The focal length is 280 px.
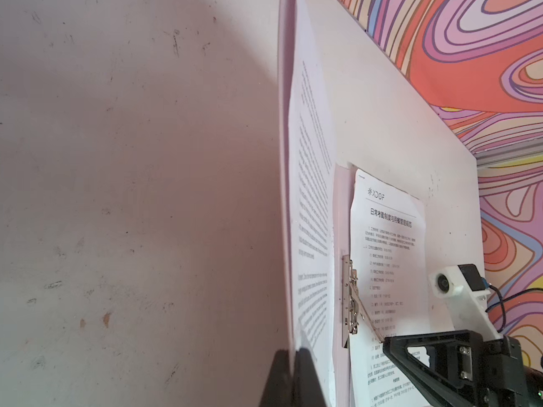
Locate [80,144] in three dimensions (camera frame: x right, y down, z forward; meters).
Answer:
(-0.121, -0.035, 0.186)

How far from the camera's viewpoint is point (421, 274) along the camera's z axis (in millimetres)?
455

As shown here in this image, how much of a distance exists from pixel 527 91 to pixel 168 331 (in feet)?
2.53

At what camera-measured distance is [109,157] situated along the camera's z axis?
0.638ft

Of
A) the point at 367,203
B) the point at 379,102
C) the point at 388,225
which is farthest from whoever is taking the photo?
the point at 379,102

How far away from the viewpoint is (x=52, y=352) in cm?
16.3

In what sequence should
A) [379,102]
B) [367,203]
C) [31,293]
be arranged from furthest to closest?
[379,102] > [367,203] > [31,293]

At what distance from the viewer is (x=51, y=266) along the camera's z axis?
16.8cm

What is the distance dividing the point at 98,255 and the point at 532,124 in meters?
0.90

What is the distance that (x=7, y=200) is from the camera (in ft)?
0.53

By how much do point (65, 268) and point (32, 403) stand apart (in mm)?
66

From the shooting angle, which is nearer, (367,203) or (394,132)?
(367,203)

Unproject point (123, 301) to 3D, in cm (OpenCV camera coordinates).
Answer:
(-9.6, 6.1, 18.7)

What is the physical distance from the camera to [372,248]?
375mm

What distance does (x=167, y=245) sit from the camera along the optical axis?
0.686ft

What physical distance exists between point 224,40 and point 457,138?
637 millimetres

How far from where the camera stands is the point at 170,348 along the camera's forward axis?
0.20 m

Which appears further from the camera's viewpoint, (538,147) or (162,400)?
(538,147)

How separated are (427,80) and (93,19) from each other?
1.946ft

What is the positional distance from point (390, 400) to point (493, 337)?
153mm

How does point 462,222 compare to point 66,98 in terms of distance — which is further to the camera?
point 462,222

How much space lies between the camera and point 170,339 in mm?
201

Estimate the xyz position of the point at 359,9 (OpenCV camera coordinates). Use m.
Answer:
(0.145, -0.294, 0.453)
